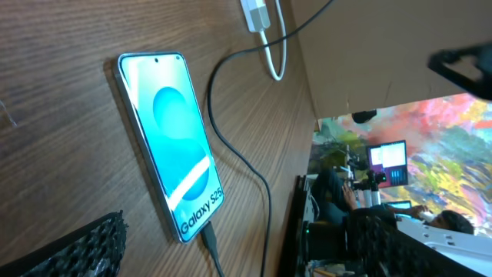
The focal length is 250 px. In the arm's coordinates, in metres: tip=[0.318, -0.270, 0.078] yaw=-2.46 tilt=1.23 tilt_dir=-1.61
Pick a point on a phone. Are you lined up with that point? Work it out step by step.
Phone: pixel (152, 74)
Going straight down, the gripper lands at: (93, 224)
Offset right in the image ≈ 0.016 m
Offset up in the image ≈ 0.104 m
Image right, in the arm's axes = (cos(yaw), sin(yaw)) = (cos(-2.46), sin(-2.46)) = (-0.777, -0.630)
Image up, in the arm's axes = (-sin(yaw), cos(yaw)) = (0.630, -0.777)
Move = offset right × image right + offset up × image up = 0.016 × (-0.777, -0.630) + 0.104 × (0.630, -0.777) = (0.053, -0.091) m
Goal = tip + move = (0.318, -0.270) + (0.053, -0.091) = (0.371, -0.361) m
Length of the move = √(0.053² + (-0.091)²) = 0.105 m
Lined up (within 0.02 m)? 0.105 ≥ 0.02, so no
